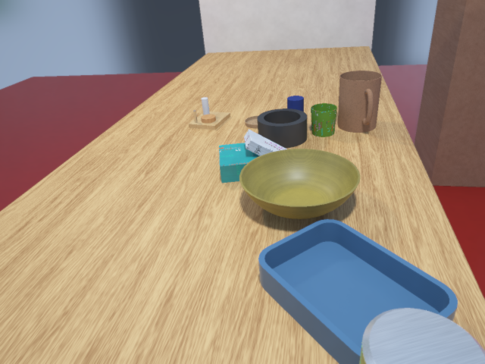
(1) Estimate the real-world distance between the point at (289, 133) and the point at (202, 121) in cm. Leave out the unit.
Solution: 24
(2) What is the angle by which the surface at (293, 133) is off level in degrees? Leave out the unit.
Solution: 90
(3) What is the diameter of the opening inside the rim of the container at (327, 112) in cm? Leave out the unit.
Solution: 5
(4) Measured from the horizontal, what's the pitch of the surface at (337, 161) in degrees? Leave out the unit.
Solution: 65
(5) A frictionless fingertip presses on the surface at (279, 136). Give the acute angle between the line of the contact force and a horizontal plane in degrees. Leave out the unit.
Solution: 0
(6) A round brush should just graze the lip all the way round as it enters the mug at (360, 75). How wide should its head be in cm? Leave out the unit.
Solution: 8
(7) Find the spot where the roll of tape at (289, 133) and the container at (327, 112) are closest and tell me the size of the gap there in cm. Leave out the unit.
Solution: 1
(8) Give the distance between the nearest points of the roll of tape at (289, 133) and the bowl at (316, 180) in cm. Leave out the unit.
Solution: 11
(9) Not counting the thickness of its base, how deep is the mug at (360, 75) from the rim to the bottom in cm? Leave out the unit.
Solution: 11
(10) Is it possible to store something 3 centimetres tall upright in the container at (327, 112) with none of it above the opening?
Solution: yes
